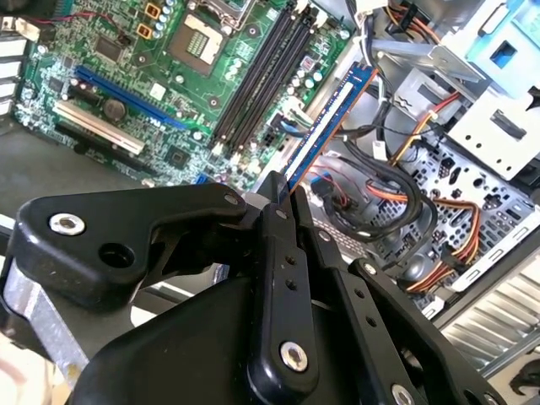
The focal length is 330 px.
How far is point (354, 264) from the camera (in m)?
0.114
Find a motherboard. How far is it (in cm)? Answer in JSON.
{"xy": [173, 92], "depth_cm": 32.6}
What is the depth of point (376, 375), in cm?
6.6
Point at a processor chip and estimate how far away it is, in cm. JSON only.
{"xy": [197, 44], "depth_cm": 30.6}
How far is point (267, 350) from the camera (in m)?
0.060
